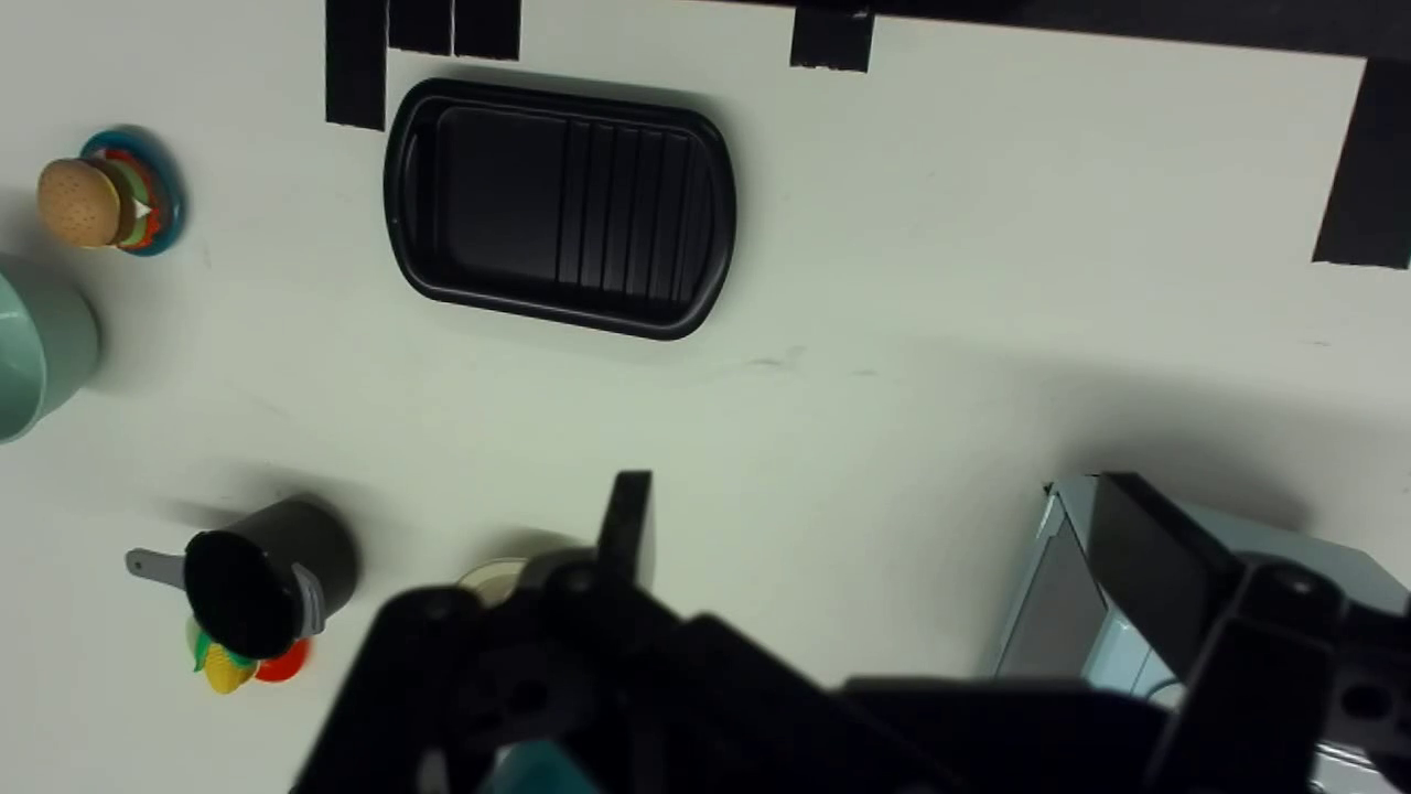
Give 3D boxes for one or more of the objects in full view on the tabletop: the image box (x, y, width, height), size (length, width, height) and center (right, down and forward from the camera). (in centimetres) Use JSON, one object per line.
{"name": "black baking tray", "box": [384, 79, 351, 261], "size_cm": [24.5, 15.0, 2.7], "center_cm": [-10.1, -13.1, 56.5]}

